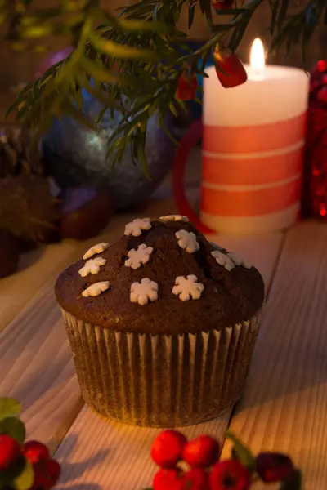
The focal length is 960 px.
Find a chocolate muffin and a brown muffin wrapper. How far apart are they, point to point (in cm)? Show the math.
Chocolate muffin: at (160, 323), depth ≈ 32.7 cm
Brown muffin wrapper: at (162, 372), depth ≈ 33.7 cm
Difference across the image ≈ 1.8 cm
Depth difference = 33.7 − 32.7 = 1.0 cm
Total distance = √(difference across the image² + depth difference²) = √(1.8² + 1.0²) = 2.1 cm
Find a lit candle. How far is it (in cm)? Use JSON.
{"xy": [254, 149], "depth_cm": 50.2}
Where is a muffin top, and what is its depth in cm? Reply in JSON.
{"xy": [161, 281], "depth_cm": 33.9}
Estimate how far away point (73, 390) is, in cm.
36.6
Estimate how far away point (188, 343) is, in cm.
33.1
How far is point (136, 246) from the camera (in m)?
0.351
